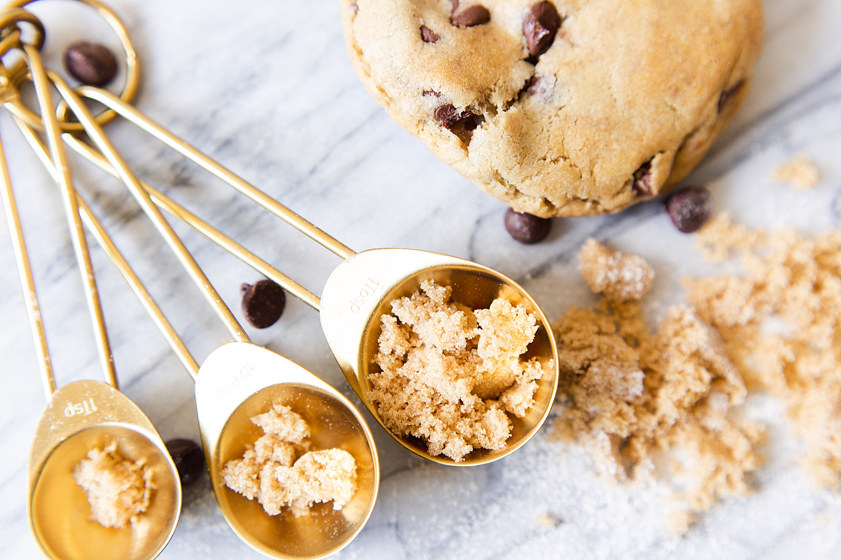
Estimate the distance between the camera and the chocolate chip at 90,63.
From the lens, the chocolate chip at 90,63 is about 14.3cm away.
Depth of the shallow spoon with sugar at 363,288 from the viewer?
The distance from the camera to the shallow spoon with sugar at 363,288 is 12.7cm.
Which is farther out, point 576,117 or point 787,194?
Between point 576,117 and point 787,194, the one lying at greater depth is point 787,194.
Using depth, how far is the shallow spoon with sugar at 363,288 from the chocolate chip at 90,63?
Measured point to point, the shallow spoon with sugar at 363,288 and the chocolate chip at 90,63 are 8.3cm apart.
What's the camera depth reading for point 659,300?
The depth of point 659,300 is 14.9cm.
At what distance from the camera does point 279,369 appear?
Seen from the camera, point 279,369 lies at a depth of 12.7cm.
